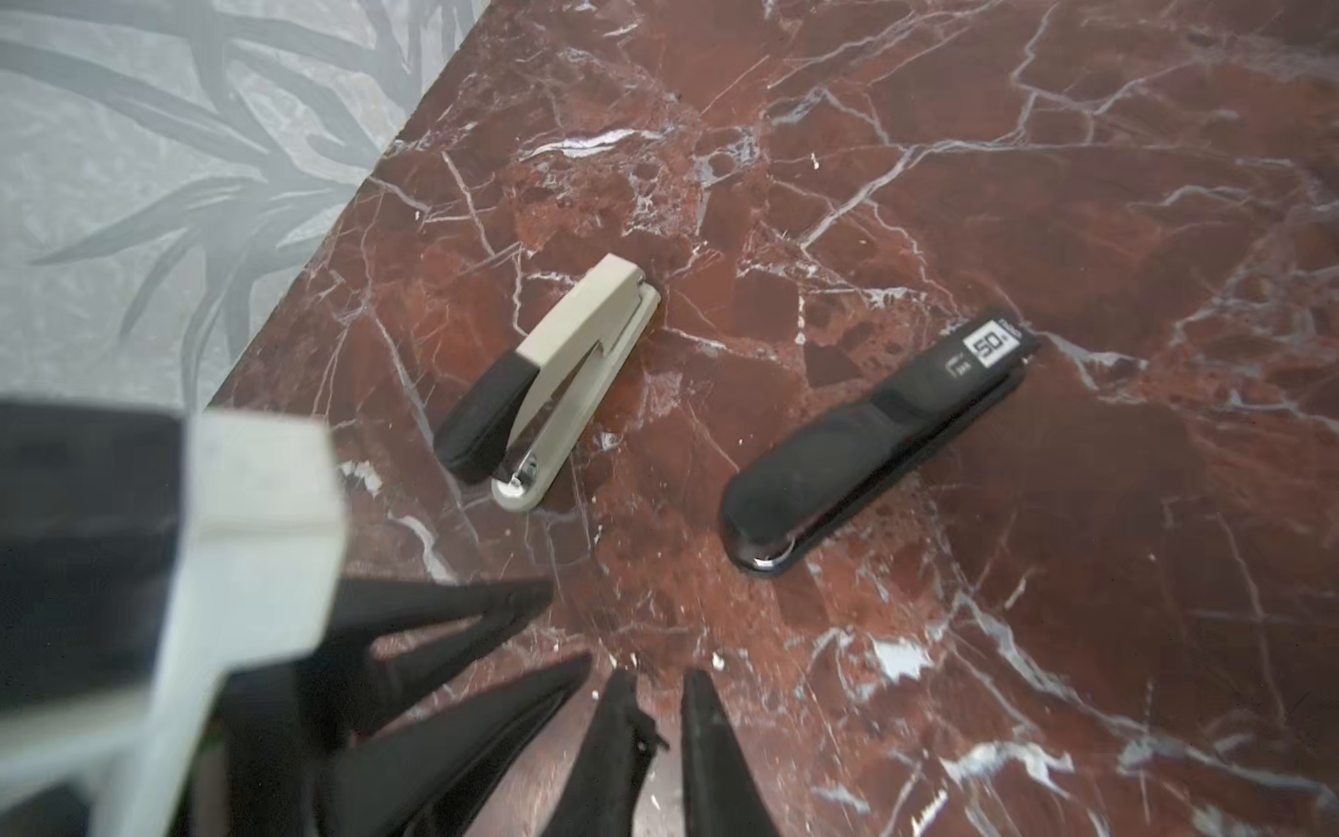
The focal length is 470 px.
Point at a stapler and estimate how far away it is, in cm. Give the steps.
Location: (574, 350)
Opposite edges: (478, 482), (622, 258)
Size in the image = √((622 - 478)² + (482 - 258)²) = 266 px
True size ≈ 14.0 cm
Depth = focal length × true size / size in the image = 470 × 14.0 / 266 = 24.7 cm
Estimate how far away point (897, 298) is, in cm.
24.6
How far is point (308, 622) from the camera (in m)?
0.079
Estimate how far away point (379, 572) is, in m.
0.305
